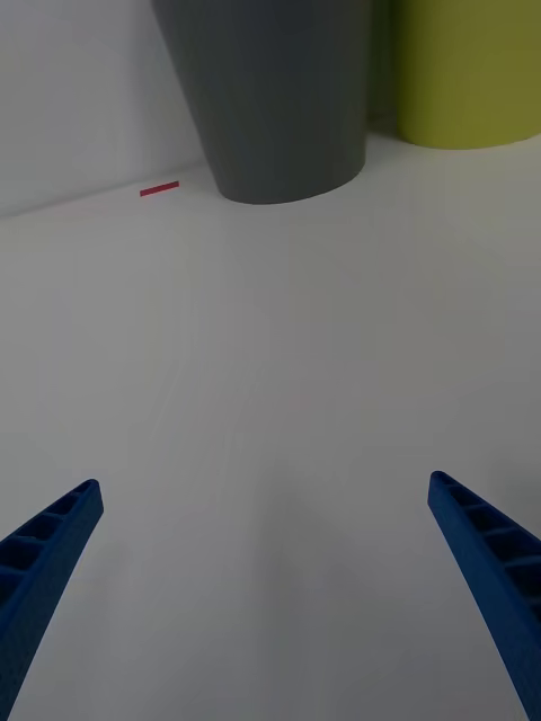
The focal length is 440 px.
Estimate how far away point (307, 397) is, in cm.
23.2
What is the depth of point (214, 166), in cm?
42.6
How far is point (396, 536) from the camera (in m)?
0.171
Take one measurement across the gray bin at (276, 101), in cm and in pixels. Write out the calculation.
Physical span ≈ 16.0 cm
Edges: (186, 102), (366, 102)
Apparent span = 366 - 186 = 180 px
